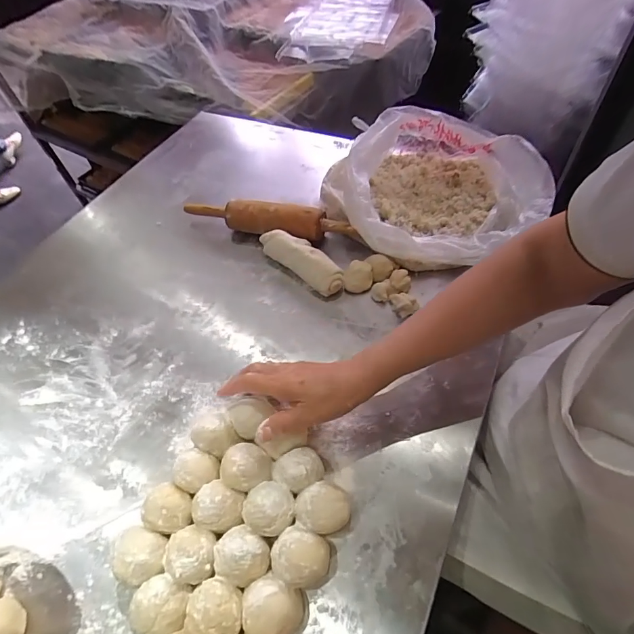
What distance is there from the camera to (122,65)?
111.2 cm

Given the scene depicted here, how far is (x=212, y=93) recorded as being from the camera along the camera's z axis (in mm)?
1015

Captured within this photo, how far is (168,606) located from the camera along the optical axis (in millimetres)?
351

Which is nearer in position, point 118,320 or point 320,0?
point 118,320

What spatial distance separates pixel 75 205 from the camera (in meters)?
1.975

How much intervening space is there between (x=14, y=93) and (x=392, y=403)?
1.934 m

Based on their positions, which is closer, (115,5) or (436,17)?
(436,17)

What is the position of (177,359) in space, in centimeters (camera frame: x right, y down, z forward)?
(-19.9, 6.0, 56.1)

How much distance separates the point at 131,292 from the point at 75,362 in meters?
0.133

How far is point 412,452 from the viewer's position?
1.502ft

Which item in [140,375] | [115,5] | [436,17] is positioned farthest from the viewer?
[115,5]

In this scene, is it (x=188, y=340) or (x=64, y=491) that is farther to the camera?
(x=188, y=340)

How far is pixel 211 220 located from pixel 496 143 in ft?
1.657

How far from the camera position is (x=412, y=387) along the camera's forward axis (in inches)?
19.60

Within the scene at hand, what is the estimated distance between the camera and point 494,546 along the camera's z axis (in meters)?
0.459

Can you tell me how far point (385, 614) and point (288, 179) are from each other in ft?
2.380

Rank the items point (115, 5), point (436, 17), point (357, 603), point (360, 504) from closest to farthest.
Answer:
point (357, 603) → point (360, 504) → point (436, 17) → point (115, 5)

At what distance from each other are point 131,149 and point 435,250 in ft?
4.823

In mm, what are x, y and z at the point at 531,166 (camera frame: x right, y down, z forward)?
(335, -234, 616)

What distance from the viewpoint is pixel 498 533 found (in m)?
0.462

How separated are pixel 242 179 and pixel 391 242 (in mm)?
410

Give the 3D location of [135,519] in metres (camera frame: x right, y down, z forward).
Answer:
(-0.200, 0.223, 0.435)

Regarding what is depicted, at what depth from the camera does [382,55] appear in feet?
3.164
